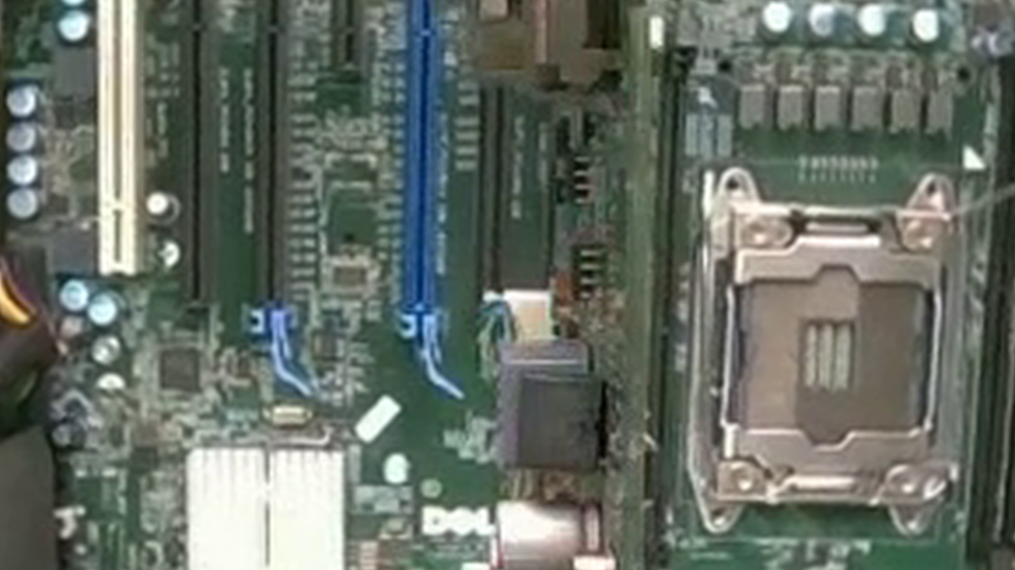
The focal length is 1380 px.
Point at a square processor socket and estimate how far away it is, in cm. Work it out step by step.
Position in the image: (820, 319)
Edge pixels: (823, 500), (828, 206)
Apparent span = sqrt((828 - 823)^2 + (500 - 206)^2) = 294 px
Physical span: about 8.3 cm
Depth = focal length * physical span / apparent span = 1380 * 8.3 / 294 = 39.0 cm
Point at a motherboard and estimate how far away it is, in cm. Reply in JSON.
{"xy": [859, 183], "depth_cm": 38.6}
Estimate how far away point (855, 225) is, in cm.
38.5
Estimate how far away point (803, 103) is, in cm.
38.2
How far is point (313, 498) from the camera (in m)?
0.387
